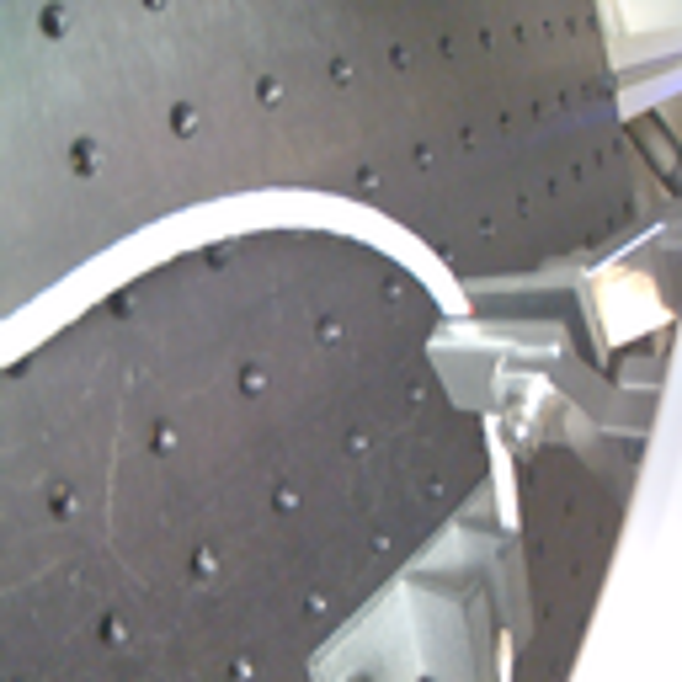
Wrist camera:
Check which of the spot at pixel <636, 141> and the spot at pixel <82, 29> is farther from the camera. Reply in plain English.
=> the spot at pixel <636, 141>
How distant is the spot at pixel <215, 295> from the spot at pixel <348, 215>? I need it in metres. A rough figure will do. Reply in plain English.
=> It's about 0.03 m.
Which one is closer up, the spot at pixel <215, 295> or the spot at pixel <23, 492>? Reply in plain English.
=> The spot at pixel <23, 492> is closer to the camera.
